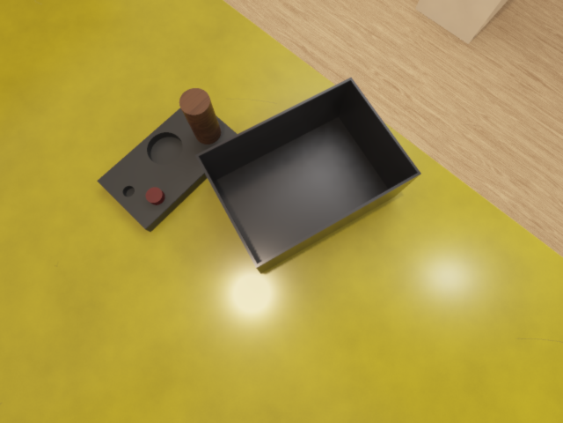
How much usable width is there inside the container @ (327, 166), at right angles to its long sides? 10.6 cm
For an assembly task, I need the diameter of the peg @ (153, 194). 1.6 cm
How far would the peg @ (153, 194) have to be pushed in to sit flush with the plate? 0.8 cm
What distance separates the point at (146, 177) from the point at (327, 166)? 18.8 cm
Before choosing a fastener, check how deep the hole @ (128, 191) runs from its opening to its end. 0.8 cm
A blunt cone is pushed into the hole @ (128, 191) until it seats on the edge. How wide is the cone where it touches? 1.2 cm
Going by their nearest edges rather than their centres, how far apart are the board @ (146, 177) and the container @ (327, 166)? 0.5 cm
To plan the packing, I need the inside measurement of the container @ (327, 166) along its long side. 15.7 cm
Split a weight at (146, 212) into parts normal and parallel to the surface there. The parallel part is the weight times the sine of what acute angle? 0°
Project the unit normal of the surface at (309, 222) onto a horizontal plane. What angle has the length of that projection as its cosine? 90°
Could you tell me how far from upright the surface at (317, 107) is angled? 0°
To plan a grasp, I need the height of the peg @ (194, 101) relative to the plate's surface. 5.6 cm
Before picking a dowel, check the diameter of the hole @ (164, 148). 3.7 cm
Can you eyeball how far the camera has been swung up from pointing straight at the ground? 15°
